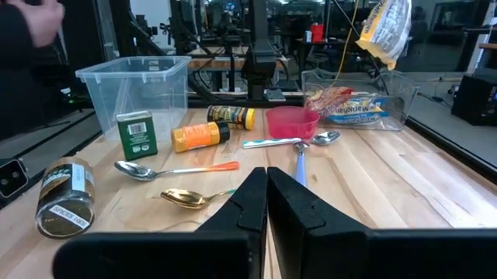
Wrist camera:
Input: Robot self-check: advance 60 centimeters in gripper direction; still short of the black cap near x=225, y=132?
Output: no
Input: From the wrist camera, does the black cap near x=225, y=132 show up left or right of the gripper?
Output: left
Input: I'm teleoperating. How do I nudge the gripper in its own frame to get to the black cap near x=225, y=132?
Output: left by 5.9 centimeters, down by 11.6 centimeters, forward by 39.3 centimeters
